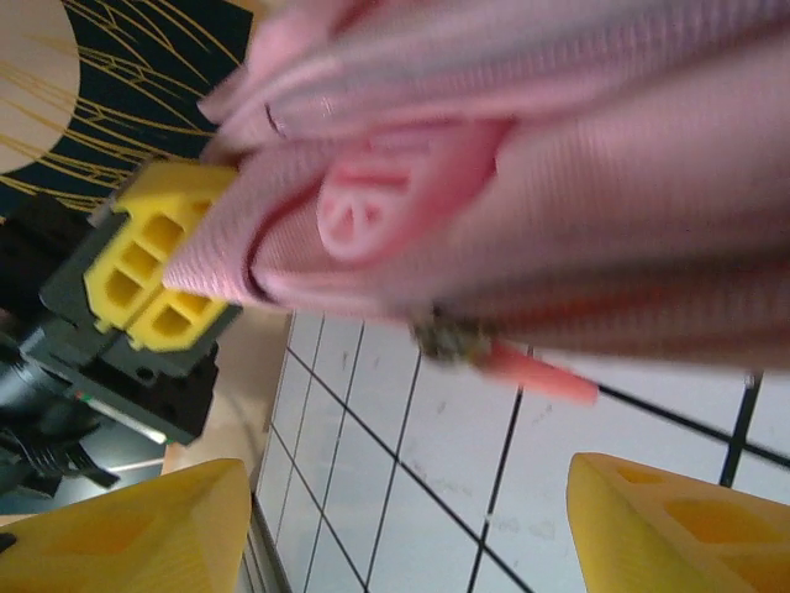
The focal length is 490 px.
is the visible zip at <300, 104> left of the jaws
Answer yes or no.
yes
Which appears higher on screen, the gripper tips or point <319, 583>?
the gripper tips
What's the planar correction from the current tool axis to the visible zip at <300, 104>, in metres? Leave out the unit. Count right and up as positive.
(-0.027, 0.062)
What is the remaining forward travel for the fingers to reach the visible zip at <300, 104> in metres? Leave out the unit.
0.067
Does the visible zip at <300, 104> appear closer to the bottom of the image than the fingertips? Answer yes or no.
no
